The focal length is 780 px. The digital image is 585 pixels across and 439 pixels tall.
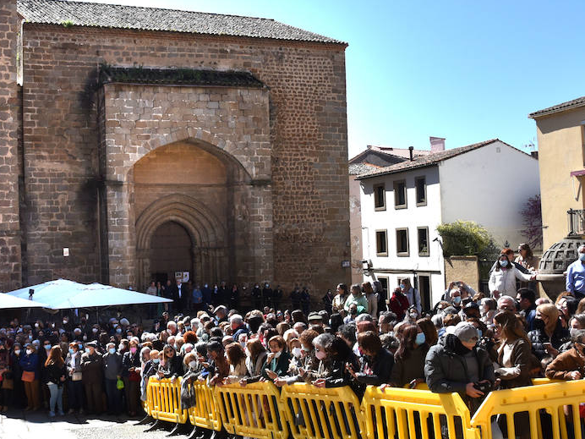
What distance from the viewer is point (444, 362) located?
525cm

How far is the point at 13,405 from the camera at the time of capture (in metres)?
14.4

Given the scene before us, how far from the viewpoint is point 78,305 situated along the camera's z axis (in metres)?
15.8

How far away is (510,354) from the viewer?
18.7 ft

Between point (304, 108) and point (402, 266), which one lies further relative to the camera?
point (402, 266)

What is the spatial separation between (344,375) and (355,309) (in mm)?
5507

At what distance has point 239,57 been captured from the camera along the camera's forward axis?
25.3 meters

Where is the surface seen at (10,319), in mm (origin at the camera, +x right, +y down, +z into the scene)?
(-7514, 2664, 20218)

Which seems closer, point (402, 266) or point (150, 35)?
point (150, 35)

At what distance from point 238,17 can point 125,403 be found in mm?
18995

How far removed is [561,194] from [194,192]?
41.0ft

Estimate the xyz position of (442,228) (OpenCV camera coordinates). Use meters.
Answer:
(5.77, 0.35, 30.80)

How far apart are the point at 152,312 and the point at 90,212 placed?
3.63 m

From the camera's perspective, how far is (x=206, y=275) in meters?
24.4

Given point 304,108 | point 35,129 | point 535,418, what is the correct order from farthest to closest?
point 304,108, point 35,129, point 535,418

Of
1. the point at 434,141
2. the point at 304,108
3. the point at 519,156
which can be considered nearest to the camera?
the point at 304,108

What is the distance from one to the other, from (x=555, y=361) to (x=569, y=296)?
3.95m

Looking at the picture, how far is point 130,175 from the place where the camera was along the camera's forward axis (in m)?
22.2

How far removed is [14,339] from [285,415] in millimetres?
9048

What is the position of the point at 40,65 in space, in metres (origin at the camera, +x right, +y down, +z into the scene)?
(-7.43, -4.54, 22.29)

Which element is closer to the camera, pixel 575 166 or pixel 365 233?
pixel 575 166

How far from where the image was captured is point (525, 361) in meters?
5.57

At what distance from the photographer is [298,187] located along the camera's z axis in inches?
1023
